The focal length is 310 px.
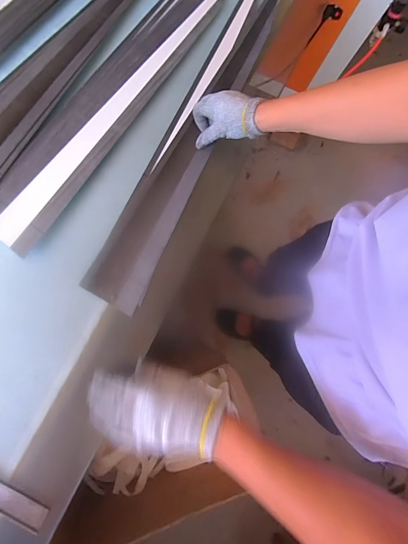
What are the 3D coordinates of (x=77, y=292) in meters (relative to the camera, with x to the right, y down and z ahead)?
(-0.200, 0.028, 0.474)

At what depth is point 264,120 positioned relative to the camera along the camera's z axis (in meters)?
0.432

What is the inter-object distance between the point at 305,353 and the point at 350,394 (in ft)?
0.212

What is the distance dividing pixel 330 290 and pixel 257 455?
0.211 m

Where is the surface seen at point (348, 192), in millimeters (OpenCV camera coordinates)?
(627, -363, 1384)

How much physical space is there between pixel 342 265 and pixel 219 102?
0.308 m

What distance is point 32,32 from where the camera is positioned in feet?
1.792

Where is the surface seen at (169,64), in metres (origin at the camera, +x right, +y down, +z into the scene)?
(-0.067, -0.406, 0.548)

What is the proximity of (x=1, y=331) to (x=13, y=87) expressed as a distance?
44.7cm

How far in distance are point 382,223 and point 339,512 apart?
0.280 m

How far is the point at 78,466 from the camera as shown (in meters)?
0.458

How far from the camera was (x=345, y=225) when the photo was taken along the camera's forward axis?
1.442 feet

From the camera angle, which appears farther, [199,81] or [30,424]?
[199,81]

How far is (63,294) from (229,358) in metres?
0.883

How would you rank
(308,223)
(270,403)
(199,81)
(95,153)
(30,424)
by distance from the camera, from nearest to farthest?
1. (30,424)
2. (95,153)
3. (199,81)
4. (270,403)
5. (308,223)

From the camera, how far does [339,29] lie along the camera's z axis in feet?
3.161

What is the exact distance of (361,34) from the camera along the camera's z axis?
96.0 centimetres

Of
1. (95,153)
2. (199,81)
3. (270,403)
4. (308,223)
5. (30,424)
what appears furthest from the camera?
(308,223)

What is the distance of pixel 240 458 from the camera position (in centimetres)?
37.9

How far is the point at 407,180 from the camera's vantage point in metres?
1.307

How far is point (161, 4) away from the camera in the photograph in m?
0.580

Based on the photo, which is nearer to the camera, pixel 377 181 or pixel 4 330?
pixel 4 330

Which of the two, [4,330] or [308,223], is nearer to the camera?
[4,330]
